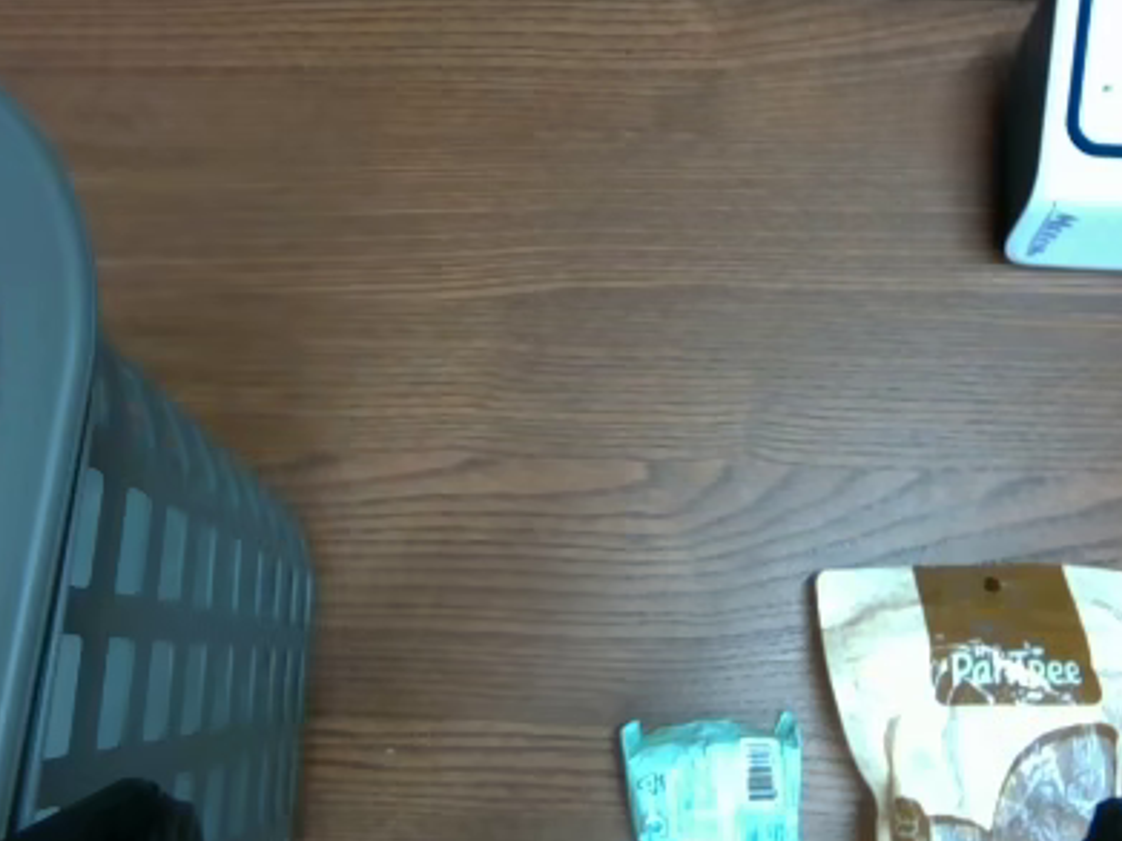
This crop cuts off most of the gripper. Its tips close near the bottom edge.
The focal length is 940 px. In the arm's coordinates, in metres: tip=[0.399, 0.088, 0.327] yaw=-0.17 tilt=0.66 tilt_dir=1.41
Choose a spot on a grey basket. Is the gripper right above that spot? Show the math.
Grey basket: pixel (10, 575)
Where the gripper would land: (629, 733)
Error right in the image ≈ -0.087 m
Error up in the image ≈ 0.031 m
Image right, in the arm's axes = (cos(yaw), sin(yaw)) = (cos(-0.17), sin(-0.17)) = (0.986, -0.169)
Image up, in the arm's axes = (-sin(yaw), cos(yaw)) = (0.169, 0.986)
Move = error right × image right + error up × image up = -0.087 × (0.986, -0.169) + 0.031 × (0.169, 0.986) = (-0.081, 0.045) m
New position = tip + move = (0.399, 0.088) + (-0.081, 0.045) = (0.318, 0.133) m
Length of the move = √((-0.081)² + 0.045²) = 0.093 m
Lined up (within 0.02 m)? 0.093 ≥ 0.02, so no
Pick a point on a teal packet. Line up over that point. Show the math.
Teal packet: pixel (713, 773)
Where the gripper would land: (629, 733)
Error right in the image ≈ 0.035 m
Error up in the image ≈ -0.016 m
Image right, in the arm's axes = (cos(yaw), sin(yaw)) = (cos(-0.17), sin(-0.17)) = (0.986, -0.169)
Image up, in the arm's axes = (-sin(yaw), cos(yaw)) = (0.169, 0.986)
Move = error right × image right + error up × image up = 0.035 × (0.986, -0.169) + (-0.016) × (0.169, 0.986) = (0.032, -0.022) m
New position = tip + move = (0.399, 0.088) + (0.032, -0.022) = (0.431, 0.066) m
Length of the move = √(0.032² + (-0.022)²) = 0.039 m
Lined up before the move (within 0.02 m)? 0.039 ≥ 0.02, so no
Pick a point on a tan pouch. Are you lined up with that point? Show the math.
Tan pouch: pixel (1000, 661)
Where the gripper would land: (629, 733)
Error right in the image ≈ 0.155 m
Error up in the image ≈ 0.031 m
Image right, in the arm's axes = (cos(yaw), sin(yaw)) = (cos(-0.17), sin(-0.17)) = (0.986, -0.169)
Image up, in the arm's axes = (-sin(yaw), cos(yaw)) = (0.169, 0.986)
Move = error right × image right + error up × image up = 0.155 × (0.986, -0.169) + 0.031 × (0.169, 0.986) = (0.158, 0.004) m
New position = tip + move = (0.399, 0.088) + (0.158, 0.004) = (0.557, 0.092) m
Length of the move = √(0.158² + 0.004²) = 0.158 m
Lined up (within 0.02 m)? 0.158 ≥ 0.02, so no
